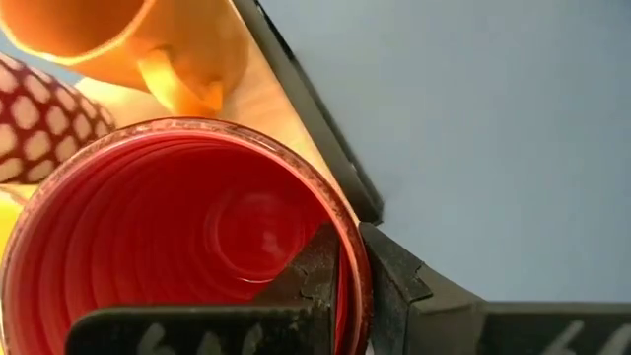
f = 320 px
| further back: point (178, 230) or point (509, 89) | Point (509, 89) |
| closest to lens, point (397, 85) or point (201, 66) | Point (201, 66) |
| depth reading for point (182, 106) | 5.6 in |
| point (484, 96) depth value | 12.9 in |
